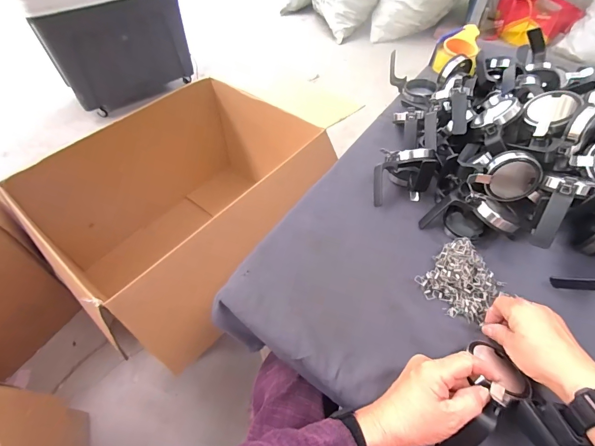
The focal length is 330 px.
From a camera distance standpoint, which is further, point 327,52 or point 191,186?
point 327,52

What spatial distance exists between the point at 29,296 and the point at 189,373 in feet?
1.415

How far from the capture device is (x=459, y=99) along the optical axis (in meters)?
0.533

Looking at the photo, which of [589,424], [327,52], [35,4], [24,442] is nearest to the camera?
[589,424]

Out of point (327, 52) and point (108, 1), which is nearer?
point (108, 1)

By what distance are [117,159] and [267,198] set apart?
549 millimetres

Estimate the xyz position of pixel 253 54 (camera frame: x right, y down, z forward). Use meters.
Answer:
(-0.246, -0.936, 1.827)

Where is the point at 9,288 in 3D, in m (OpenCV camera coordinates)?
(-0.657, 0.149, 0.746)

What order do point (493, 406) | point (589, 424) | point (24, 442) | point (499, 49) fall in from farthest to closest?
1. point (499, 49)
2. point (24, 442)
3. point (493, 406)
4. point (589, 424)

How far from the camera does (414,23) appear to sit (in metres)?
1.884

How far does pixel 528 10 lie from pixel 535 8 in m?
0.055

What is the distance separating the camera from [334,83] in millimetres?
1694

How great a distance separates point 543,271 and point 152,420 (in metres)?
0.844

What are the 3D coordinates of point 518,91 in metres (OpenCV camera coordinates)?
(0.362, -0.214, 0.537)

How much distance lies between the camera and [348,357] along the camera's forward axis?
38.9cm

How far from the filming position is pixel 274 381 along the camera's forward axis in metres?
0.447

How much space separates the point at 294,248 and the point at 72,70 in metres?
1.372

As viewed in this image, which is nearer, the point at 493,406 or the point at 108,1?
the point at 493,406

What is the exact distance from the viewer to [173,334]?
2.087 feet

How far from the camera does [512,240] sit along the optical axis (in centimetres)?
48.6

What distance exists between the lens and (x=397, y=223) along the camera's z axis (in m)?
0.514

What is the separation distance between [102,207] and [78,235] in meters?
0.104

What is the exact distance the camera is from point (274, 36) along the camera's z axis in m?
1.985
